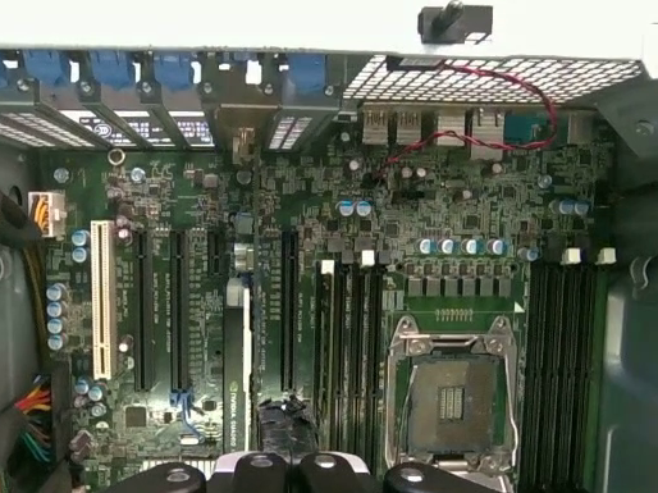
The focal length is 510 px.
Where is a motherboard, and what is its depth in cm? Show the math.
Pixel: (318, 237)
Opposite edges: (50, 315), (529, 302)
Apparent span = sqrt((529 - 50)^2 + (315 - 302)^2) = 479 px
Actual span ≈ 27.0 cm
Depth = focal length * actual span / apparent span = 510 * 27.0 / 479 = 28.7 cm
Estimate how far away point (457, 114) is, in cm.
25.2
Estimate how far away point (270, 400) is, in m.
0.283
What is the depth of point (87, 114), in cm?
19.0
